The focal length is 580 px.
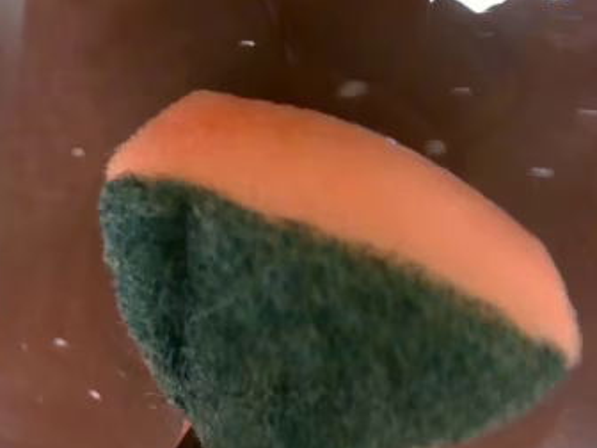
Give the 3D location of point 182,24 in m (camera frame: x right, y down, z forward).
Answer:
(-0.024, -0.042, 0.120)

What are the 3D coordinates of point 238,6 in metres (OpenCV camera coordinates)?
(-0.012, -0.044, 0.118)

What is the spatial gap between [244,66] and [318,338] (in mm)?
64

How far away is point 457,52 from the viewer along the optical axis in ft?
0.386

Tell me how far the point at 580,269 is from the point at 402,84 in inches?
2.17

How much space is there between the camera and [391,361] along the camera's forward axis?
0.282 feet

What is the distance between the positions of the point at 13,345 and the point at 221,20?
100 mm

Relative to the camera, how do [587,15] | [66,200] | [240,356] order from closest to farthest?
[240,356]
[587,15]
[66,200]

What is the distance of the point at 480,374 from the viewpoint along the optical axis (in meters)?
0.089

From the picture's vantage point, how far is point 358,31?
118mm

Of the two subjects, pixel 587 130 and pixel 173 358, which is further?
pixel 587 130

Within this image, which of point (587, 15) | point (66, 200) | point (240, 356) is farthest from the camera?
point (66, 200)

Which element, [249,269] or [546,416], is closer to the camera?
[249,269]

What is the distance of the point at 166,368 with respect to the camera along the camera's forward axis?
0.086 m

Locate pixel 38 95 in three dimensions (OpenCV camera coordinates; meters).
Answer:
(-0.059, -0.029, 0.127)

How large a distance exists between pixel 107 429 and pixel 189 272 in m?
0.091

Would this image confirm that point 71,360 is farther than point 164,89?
Yes

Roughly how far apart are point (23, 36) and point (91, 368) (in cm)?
8.4

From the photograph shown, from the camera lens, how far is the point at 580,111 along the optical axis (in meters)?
0.119

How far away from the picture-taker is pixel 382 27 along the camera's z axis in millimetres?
117

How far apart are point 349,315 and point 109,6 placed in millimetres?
83

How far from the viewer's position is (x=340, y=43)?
119 mm

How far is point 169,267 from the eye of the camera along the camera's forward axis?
0.289 feet
